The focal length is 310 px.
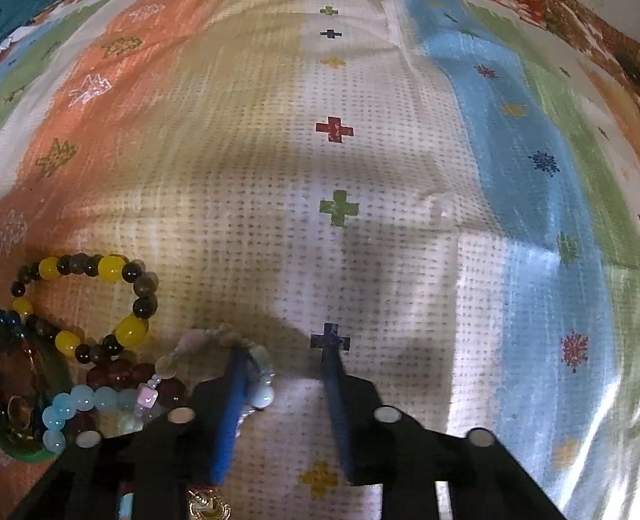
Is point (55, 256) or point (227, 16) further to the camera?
point (227, 16)

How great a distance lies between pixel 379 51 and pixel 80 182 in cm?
22.1

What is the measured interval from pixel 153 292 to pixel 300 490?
103 millimetres

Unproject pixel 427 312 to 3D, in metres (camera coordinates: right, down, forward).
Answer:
(0.045, 0.021, 0.123)

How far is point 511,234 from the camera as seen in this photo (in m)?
0.139

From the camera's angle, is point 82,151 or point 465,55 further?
point 465,55

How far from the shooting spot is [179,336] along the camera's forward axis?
11.7 cm

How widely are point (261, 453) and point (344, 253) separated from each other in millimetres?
87

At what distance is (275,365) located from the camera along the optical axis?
0.379ft

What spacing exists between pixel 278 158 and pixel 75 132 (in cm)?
15.4

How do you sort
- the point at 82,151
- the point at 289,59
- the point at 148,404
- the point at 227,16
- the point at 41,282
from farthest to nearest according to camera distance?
the point at 227,16
the point at 289,59
the point at 82,151
the point at 41,282
the point at 148,404

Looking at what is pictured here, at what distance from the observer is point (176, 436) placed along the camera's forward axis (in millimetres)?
63

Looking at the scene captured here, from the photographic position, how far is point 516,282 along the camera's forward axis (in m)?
0.132

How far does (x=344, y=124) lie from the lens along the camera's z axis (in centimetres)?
16.0

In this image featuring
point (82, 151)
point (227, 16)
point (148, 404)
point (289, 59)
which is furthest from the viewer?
point (227, 16)

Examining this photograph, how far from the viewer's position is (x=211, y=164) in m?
0.138

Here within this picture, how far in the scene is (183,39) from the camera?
19.6 cm

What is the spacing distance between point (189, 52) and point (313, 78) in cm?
10.5

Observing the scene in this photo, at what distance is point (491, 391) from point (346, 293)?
0.081 m

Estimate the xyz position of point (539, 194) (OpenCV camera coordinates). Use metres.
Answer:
(0.135, -0.042, 0.155)

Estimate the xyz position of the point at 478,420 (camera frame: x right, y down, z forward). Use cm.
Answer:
(7.1, 6.8, 11.2)

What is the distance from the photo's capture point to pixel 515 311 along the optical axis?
129 millimetres

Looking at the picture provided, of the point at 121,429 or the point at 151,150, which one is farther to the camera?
the point at 151,150
